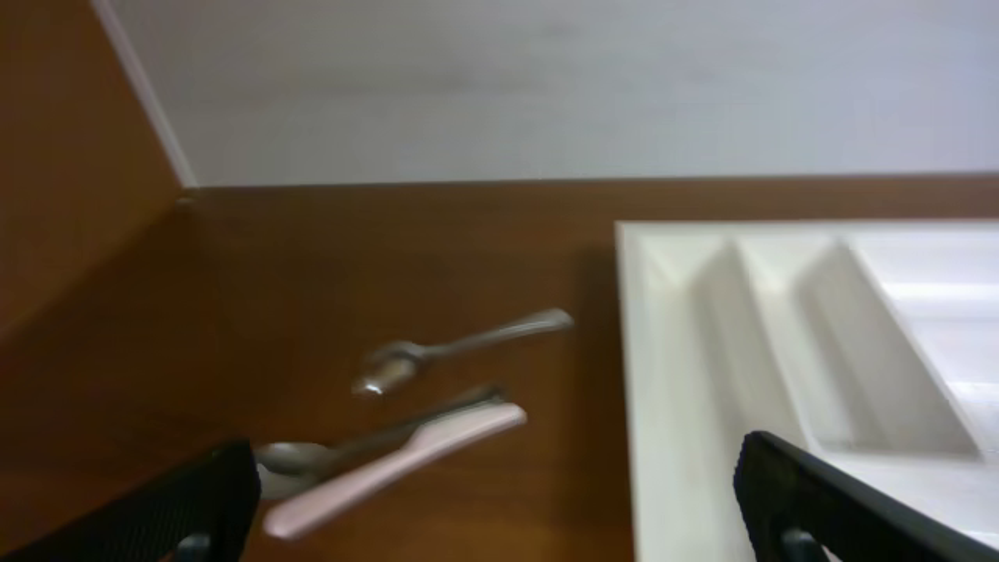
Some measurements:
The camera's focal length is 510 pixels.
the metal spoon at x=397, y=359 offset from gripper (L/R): 8.3cm to the left
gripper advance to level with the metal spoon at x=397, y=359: 26.4cm
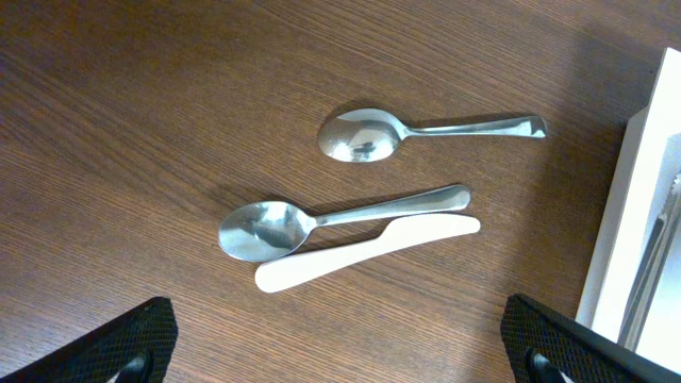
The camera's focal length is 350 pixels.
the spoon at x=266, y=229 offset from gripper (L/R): 5.2cm to the left
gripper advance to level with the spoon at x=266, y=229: 13.4cm
